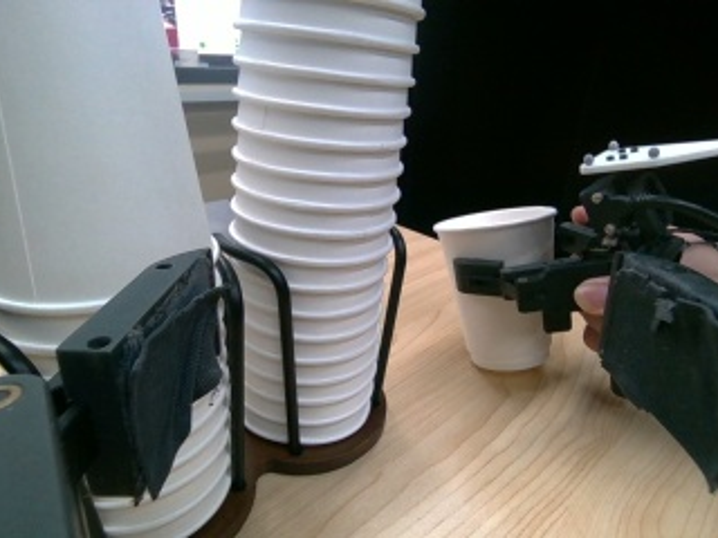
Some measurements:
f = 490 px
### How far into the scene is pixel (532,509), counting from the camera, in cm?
26.2cm.

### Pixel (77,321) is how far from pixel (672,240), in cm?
Best guess: 30.5cm.

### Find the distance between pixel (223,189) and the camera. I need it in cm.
Pixel (223,189) sits about 178.7cm away.

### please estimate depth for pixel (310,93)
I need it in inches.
The camera is 8.0in from pixel (310,93).

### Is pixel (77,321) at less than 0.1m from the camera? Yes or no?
No

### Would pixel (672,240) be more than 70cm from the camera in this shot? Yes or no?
No

